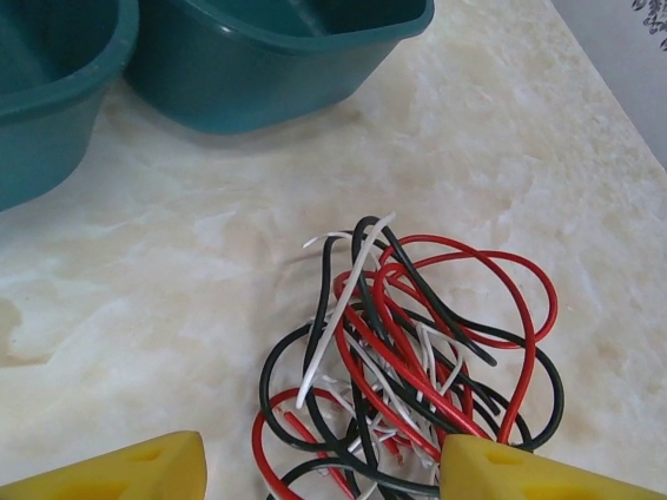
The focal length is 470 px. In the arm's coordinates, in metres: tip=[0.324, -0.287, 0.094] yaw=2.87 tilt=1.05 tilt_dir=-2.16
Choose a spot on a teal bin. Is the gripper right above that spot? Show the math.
Teal bin: pixel (224, 65)
Where the gripper would land: (208, 490)
Gap right in the picture ≈ -0.028 m, ignoring height (the point only appears right of the landing spot because of the viewpoint)
Gap up in the picture ≈ 0.131 m
Picture right, in the arm's axes = (cos(yaw), sin(yaw)) = (cos(2.87), sin(2.87)) = (-0.963, 0.268)
Picture up, in the arm's axes = (-sin(yaw), cos(yaw)) = (-0.268, -0.963)
Move = gap right × picture right + gap up × picture up = -0.028 × (-0.963, 0.268) + 0.131 × (-0.268, -0.963) = (-0.008, -0.134) m
Target = tip + move = (0.324, -0.287) + (-0.008, -0.134) = (0.316, -0.421) m
Distance to move = √((-0.008)² + (-0.134)²) = 0.134 m
Lined up (within 0.02 m)? 0.134 ≥ 0.02, so no
